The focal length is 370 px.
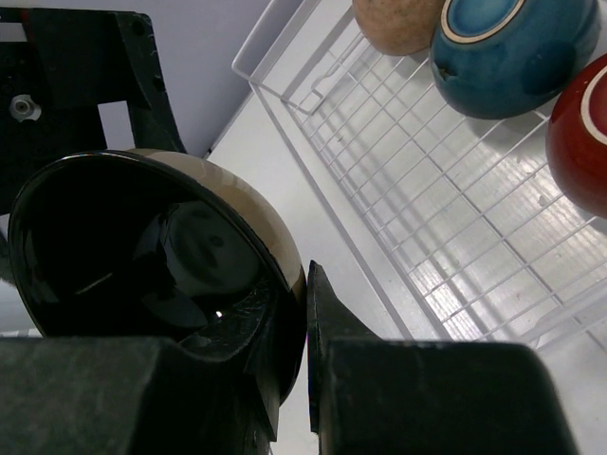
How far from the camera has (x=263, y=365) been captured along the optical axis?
0.201ft

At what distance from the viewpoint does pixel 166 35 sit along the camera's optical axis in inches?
22.28

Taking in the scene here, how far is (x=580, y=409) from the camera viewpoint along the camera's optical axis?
10.86 inches

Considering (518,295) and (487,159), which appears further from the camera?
(487,159)

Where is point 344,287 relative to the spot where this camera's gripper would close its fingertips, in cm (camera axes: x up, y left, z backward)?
(-5.5, -4.5, -29.1)

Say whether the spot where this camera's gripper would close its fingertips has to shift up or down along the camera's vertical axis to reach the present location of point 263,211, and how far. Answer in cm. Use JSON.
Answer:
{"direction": "up", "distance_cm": 2.3}

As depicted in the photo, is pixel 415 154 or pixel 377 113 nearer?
pixel 415 154

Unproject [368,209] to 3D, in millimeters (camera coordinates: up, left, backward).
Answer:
(18, -66, -432)

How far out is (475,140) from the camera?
365 mm

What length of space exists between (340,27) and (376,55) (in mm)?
57

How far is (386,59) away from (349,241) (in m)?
0.23

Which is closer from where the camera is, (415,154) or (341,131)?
(415,154)

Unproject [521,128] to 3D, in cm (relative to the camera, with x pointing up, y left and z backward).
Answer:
(8.9, -19.2, -33.8)

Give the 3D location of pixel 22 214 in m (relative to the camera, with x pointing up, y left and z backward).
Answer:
(0.004, 0.098, -0.125)

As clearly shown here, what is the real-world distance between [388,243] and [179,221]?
0.937ft

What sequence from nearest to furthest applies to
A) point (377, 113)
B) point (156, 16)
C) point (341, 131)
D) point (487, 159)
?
point (487, 159) < point (377, 113) < point (341, 131) < point (156, 16)

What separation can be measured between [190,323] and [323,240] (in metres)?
0.31

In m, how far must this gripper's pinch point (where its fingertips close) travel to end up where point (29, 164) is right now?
0.17

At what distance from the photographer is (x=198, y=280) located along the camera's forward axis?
6.96 inches

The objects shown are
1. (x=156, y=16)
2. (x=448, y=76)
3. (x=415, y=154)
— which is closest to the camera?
(x=448, y=76)

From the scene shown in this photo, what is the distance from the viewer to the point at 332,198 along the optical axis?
1.565ft

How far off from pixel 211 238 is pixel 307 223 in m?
0.34

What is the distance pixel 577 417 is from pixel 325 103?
430 mm

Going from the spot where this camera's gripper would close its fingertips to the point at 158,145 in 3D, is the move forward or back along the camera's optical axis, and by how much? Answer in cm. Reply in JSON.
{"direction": "forward", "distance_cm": 7.1}

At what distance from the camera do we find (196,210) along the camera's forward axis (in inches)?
6.32

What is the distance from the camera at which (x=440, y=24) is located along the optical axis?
286 mm

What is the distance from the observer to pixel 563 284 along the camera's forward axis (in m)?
0.30
